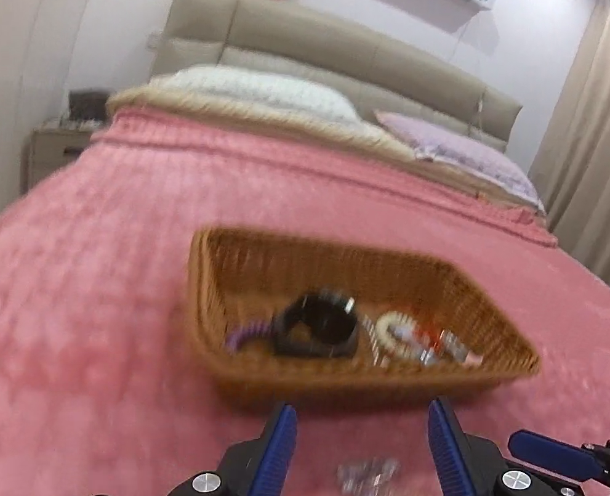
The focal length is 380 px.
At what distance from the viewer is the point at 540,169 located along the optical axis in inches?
84.10

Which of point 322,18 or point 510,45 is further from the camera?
point 510,45

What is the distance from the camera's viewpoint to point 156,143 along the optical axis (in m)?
0.85

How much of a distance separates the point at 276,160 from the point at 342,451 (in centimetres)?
81.8

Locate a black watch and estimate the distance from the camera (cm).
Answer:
(317,328), 27.7 cm

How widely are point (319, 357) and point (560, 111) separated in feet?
8.55

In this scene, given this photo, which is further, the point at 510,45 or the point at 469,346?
the point at 510,45

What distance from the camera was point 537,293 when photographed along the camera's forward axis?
2.128 feet

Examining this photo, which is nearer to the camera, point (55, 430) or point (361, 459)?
point (55, 430)

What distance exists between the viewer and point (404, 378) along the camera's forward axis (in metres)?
0.21

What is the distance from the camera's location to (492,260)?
0.76 metres

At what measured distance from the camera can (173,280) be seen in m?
0.35

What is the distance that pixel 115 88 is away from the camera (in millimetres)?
1623

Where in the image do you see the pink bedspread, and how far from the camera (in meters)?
(57, 370), 0.211 meters

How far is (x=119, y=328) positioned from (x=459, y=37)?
2.21 metres

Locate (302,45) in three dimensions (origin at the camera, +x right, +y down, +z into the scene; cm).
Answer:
(-4.4, -91.9, 154.3)

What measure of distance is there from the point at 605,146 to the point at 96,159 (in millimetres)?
2363

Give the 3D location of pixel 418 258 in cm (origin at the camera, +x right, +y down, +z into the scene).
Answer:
(12.4, 1.0, 40.3)

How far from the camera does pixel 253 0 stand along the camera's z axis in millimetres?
1447

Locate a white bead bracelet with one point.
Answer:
(396, 331)

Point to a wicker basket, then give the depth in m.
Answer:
[264, 265], 0.355 m
